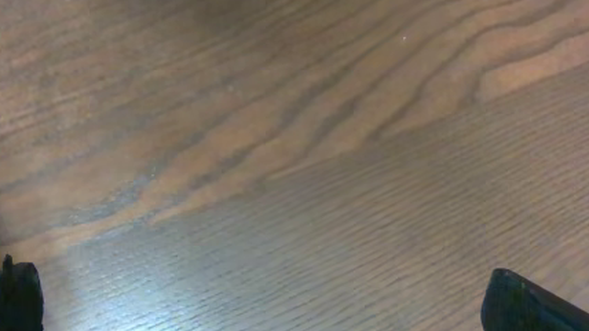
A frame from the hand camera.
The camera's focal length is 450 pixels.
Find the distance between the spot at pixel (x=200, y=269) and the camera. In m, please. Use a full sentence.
The camera sees the spot at pixel (x=200, y=269) at a depth of 0.269 m.
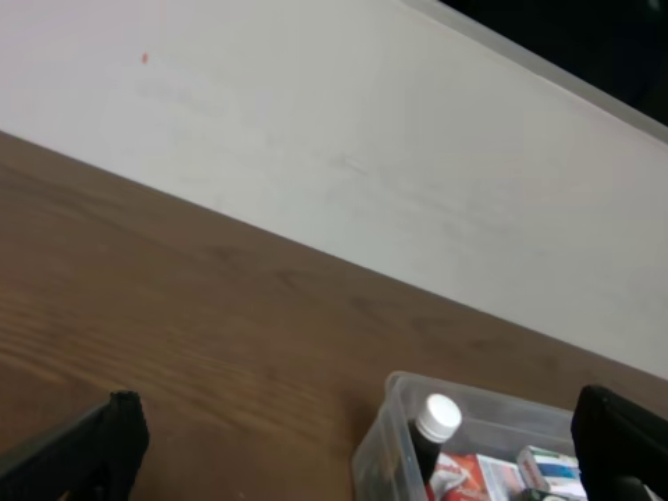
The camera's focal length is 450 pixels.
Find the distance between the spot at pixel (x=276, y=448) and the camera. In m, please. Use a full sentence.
The camera sees the spot at pixel (x=276, y=448) at a depth of 0.387 m.
